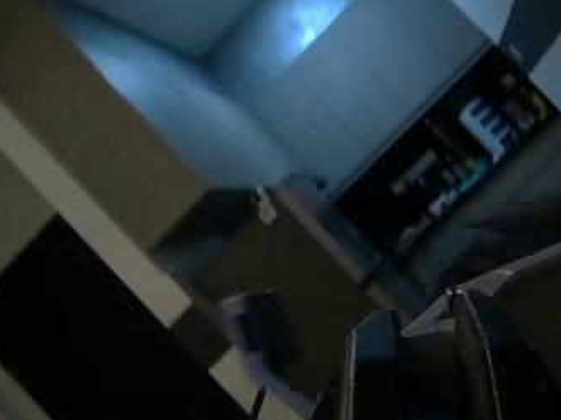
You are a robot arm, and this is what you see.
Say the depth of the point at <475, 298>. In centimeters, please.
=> Estimated at 9.3 centimeters.
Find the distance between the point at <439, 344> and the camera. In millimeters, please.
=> Roughly 98 millimeters.
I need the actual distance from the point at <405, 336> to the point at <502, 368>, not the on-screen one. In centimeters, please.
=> About 2.8 centimeters, straight-line.
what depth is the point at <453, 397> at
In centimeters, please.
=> About 9.3 centimeters from the camera.
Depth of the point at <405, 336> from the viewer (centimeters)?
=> About 10.5 centimeters from the camera.
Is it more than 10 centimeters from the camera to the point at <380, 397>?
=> No.
